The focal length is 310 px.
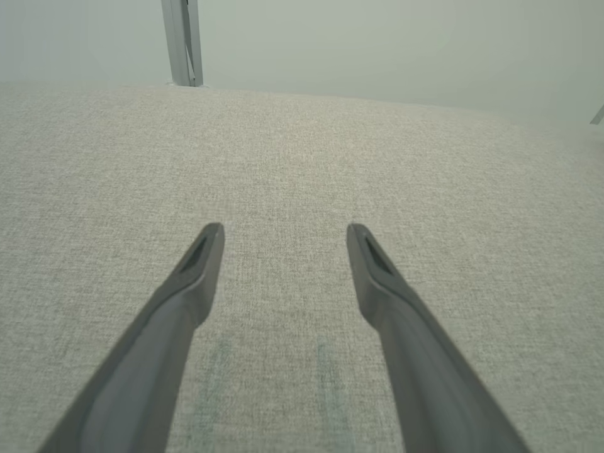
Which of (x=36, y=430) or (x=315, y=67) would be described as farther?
(x=315, y=67)

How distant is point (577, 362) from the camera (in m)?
0.165

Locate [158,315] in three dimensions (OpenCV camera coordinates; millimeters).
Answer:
(-33, 21, 69)

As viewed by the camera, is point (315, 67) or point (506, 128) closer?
point (506, 128)

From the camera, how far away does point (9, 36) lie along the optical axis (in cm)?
50.4

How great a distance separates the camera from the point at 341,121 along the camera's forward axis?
309 mm

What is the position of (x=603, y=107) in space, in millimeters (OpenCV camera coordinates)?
(694, -275, 725)

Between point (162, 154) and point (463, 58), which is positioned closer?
point (162, 154)

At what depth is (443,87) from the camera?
26.55 inches

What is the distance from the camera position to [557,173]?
0.288 meters

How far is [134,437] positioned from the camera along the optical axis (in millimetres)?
54

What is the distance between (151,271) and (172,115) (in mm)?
180

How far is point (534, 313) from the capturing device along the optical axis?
179 mm

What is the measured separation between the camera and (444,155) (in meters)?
0.280

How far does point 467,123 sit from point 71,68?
0.709 meters

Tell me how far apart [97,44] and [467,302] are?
2.366ft

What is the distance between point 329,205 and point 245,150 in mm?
86

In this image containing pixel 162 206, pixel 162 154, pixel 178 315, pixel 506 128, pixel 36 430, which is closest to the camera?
pixel 178 315

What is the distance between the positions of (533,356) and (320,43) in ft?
2.004

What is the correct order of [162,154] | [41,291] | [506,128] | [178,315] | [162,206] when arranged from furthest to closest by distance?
[506,128] > [162,154] > [162,206] > [41,291] > [178,315]

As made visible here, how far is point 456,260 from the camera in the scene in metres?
0.194

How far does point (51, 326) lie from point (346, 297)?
0.146 metres

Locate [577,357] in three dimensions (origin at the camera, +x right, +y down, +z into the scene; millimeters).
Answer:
(143, 68, 167)
